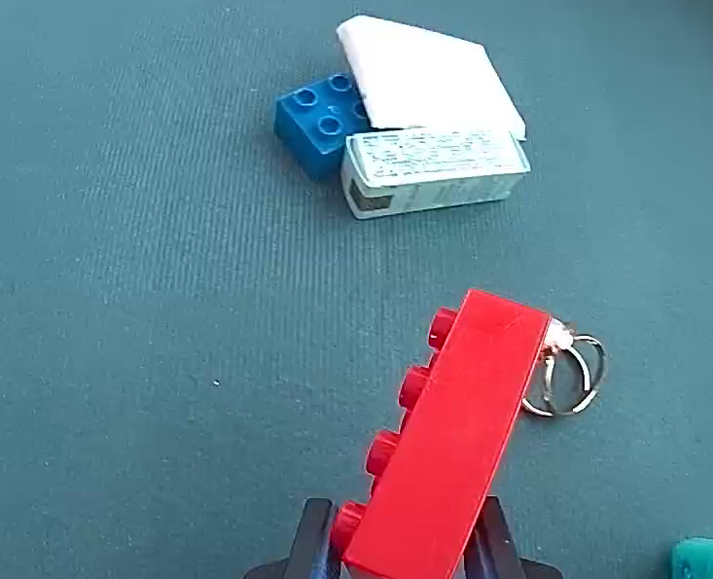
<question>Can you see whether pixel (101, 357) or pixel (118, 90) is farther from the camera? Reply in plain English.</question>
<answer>In terms of distance to the camera, between pixel (101, 357) and pixel (118, 90) the larger belongs to pixel (118, 90).</answer>
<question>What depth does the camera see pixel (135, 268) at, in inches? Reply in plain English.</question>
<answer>Relative to the camera, pixel (135, 268) sits at a depth of 8in.</answer>
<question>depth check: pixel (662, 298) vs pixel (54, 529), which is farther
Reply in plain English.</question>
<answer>Between pixel (54, 529) and pixel (662, 298), the one that lies farther from the camera is pixel (662, 298).</answer>
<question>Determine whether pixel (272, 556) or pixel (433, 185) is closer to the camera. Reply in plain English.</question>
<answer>Between pixel (272, 556) and pixel (433, 185), the one closer to the camera is pixel (272, 556).</answer>
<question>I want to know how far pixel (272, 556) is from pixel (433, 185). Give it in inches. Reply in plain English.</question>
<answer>Straight-line distance, pixel (272, 556) to pixel (433, 185): 5in.</answer>
